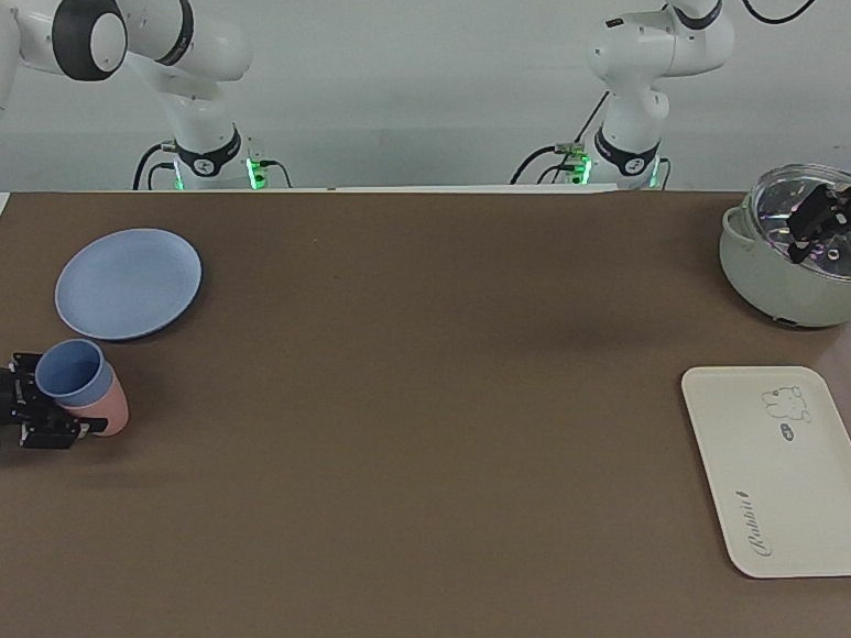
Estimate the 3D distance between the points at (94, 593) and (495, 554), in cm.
50.1
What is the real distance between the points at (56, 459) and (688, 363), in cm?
92.7
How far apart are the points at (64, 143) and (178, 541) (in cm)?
144.3
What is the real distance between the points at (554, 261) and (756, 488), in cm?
47.0
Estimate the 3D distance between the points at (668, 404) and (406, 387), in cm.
38.7
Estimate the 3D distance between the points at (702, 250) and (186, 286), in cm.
87.6
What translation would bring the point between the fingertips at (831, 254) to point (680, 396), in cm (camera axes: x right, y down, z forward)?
-7.3, 18.5, 24.9
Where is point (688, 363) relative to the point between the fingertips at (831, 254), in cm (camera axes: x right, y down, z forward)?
-4.6, 13.9, 28.8
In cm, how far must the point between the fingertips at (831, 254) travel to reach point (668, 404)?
32.7
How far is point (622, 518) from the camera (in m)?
0.899
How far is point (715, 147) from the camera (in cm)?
200.0
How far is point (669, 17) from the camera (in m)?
1.113
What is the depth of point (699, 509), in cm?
90.2
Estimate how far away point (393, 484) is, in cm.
92.0
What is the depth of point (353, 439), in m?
0.959
